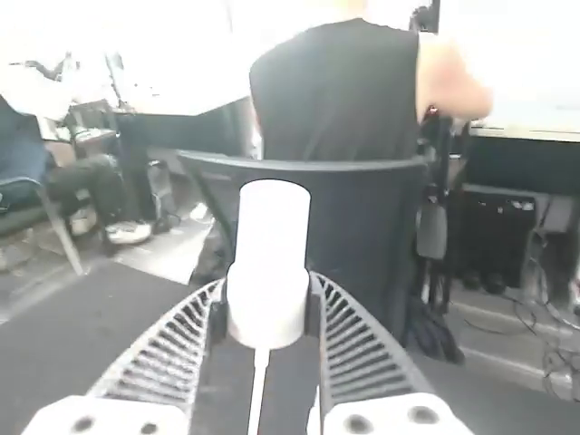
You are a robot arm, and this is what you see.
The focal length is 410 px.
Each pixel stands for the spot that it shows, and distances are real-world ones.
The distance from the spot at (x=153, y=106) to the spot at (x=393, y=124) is 137 cm.
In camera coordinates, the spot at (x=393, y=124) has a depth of 72 cm.
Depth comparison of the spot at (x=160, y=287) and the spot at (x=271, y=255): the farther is the spot at (x=160, y=287).
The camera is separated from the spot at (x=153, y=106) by 181 cm.
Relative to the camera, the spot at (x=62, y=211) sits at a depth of 204 cm.
